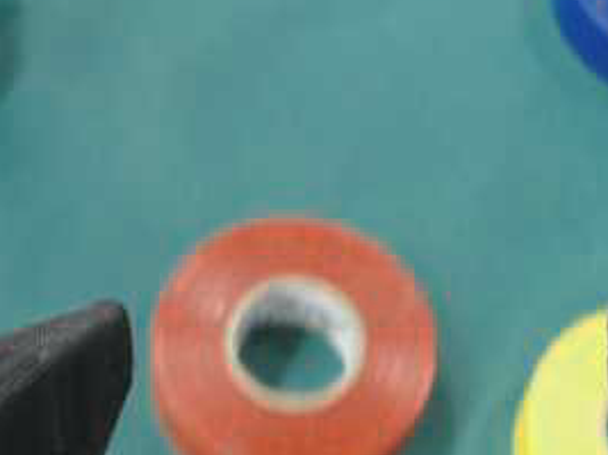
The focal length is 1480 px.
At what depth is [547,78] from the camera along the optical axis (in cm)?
45.3

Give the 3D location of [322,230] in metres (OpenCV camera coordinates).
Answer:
(0.005, 0.001, 0.394)

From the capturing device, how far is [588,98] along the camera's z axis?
45.0cm

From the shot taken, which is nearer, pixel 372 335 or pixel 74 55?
pixel 372 335

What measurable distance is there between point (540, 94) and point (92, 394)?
325 millimetres

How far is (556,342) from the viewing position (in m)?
0.39

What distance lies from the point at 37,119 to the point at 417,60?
0.376ft

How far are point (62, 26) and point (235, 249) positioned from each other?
101 mm

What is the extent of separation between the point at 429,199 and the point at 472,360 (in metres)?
0.05

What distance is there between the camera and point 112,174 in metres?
0.42

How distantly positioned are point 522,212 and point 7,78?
0.501ft

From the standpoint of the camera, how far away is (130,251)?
1.334ft

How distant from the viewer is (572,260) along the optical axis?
41.9cm

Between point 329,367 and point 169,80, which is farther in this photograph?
point 169,80

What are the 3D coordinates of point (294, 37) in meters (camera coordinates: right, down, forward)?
(-0.003, -0.057, 0.451)

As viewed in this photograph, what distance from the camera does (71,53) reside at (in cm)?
44.0

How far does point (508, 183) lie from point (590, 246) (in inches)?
1.20

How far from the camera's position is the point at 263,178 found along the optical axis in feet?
1.39

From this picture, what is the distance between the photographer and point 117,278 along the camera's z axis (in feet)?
1.32

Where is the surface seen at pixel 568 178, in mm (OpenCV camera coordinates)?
(78, -15, 434)
